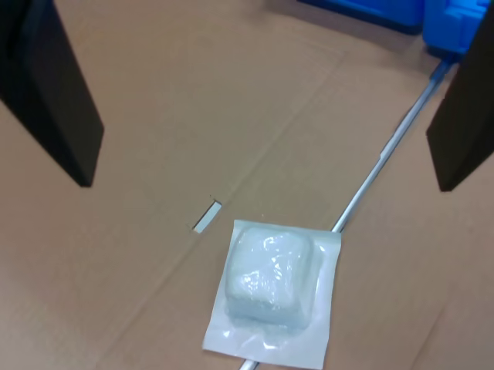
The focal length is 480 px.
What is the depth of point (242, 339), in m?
0.289
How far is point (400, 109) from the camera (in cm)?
36.8
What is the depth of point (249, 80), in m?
0.412
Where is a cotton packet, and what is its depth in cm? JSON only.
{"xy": [272, 310], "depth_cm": 27.6}
